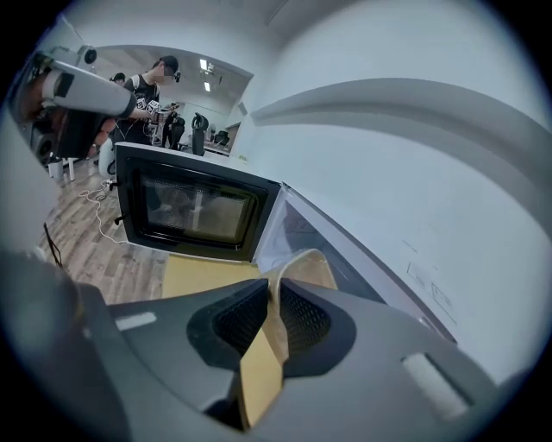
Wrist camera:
Question: Tell me how far into the scene the point at x=184, y=199 sits, measured from the camera. Measure in m.
Answer: 0.24 metres.

Question: dist the point at x=184, y=199 to the point at x=238, y=169? Measure in m.
Answer: 0.13 metres.

Question: depth of the point at x=219, y=236
Measure in m.
Answer: 0.31 metres.

Question: Distance between the point at x=219, y=236 and the point at x=166, y=173 please
Measure in m.
Answer: 0.18 metres.

Question: If I'm looking through this camera, how far away is the point at x=361, y=162? Measure in m.
Answer: 0.49 metres.

Question: Estimate, in the real 3D scene, the distance from the point at x=347, y=106 to the point at x=291, y=243. Measure in m.
Answer: 0.82 metres.

Question: What distance is the point at x=166, y=173 from the camera at? Measure in m.
Answer: 0.19 metres.

Question: What's the distance to the point at x=347, y=106 from the camera position? Measure in m.
Answer: 0.55 metres.

